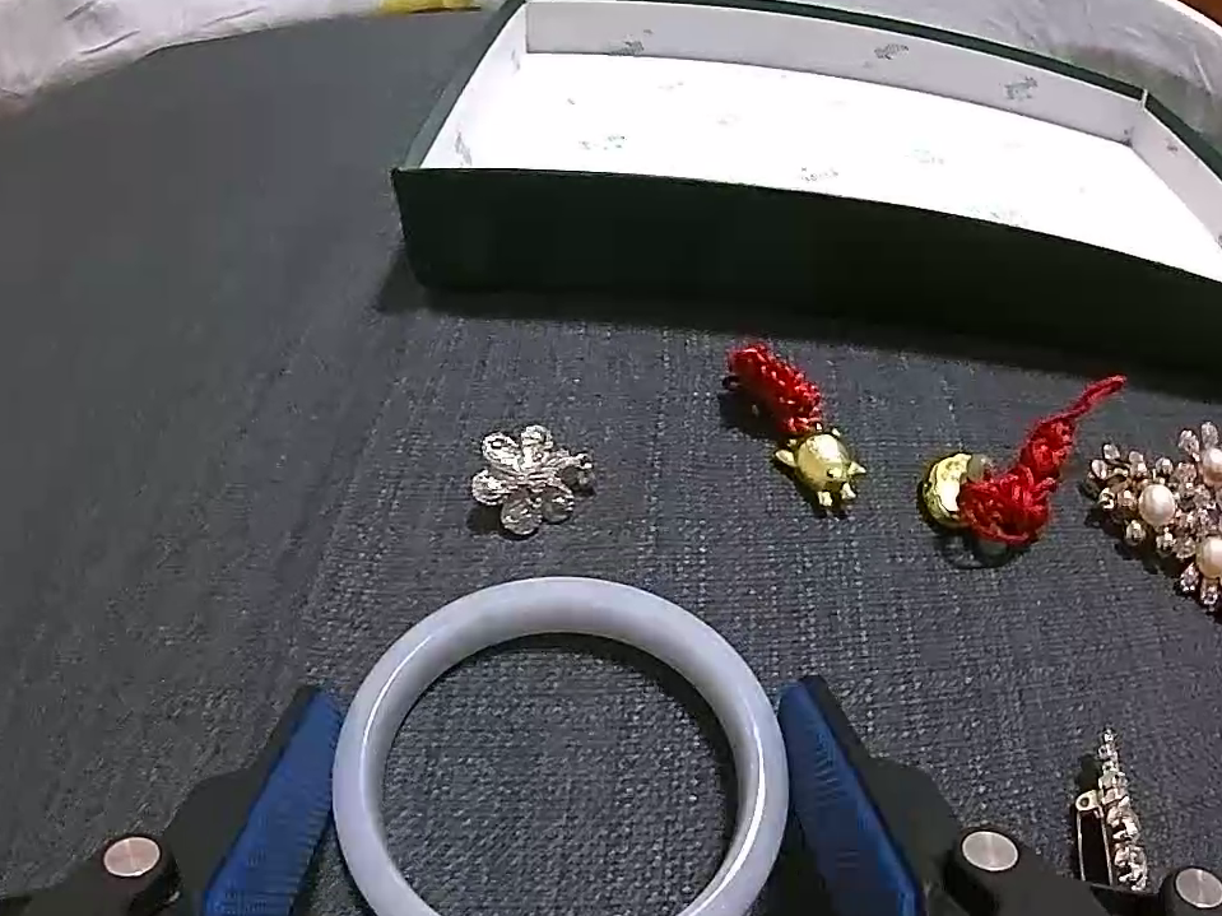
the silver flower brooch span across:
2 cm
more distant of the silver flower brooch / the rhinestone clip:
the silver flower brooch
